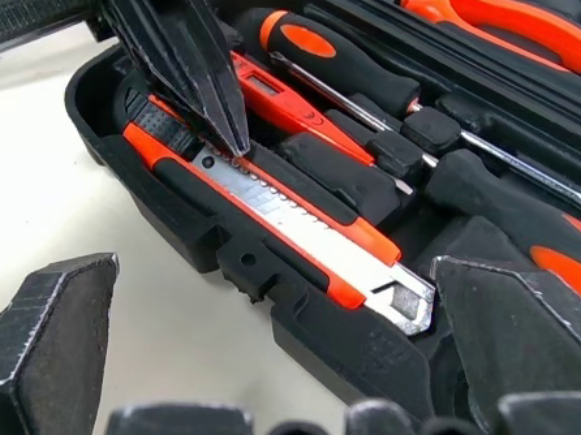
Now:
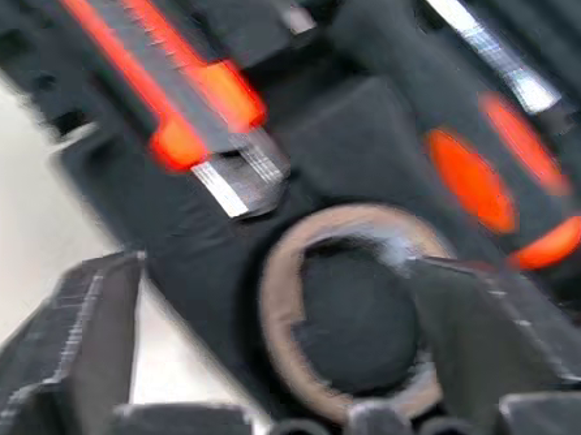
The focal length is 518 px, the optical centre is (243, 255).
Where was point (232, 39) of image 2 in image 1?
[363, 206]
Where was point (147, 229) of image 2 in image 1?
[348, 356]
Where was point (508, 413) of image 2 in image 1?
on the gripper
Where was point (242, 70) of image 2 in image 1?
[375, 227]
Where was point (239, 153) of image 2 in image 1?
[393, 285]
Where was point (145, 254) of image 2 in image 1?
[352, 375]
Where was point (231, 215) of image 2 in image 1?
[406, 333]
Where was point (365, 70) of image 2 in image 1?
[464, 213]
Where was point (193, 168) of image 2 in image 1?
[365, 303]
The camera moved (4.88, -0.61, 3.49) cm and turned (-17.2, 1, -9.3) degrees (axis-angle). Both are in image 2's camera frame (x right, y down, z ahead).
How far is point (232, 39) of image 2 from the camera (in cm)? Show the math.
In image 1: (363, 206)
Lens distortion: small
With the camera's turn undone = (363, 206) rotated by (17.2, -1, 9.3) degrees = (382, 62)
Disparity in x = 382 - 232 = 150 px
Pixels from centre = 382 - 243 = 139 px
Depth = (focal length × move right - pixels from centre × move ahead) / disparity = (518 × 4.88 - 139 × 3.49) / 150 = (2527.84 - 485.11) / 150 = 2042.73 / 150 = 13.6 cm
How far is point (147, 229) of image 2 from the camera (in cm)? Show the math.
In image 1: (348, 356)
Lens distortion: small
With the camera's turn undone = (348, 356) rotated by (17.2, -1, 9.3) degrees = (332, 214)
Disparity in x = 332 - 147 = 185 px
Pixels from centre = 332 - 243 = 89 px
Depth = (focal length × move right - pixels from centre × move ahead) / disparity = (518 × 4.88 - 89 × 3.49) / 185 = (2527.84 - 310.61) / 185 = 2217.23 / 185 = 12.0 cm
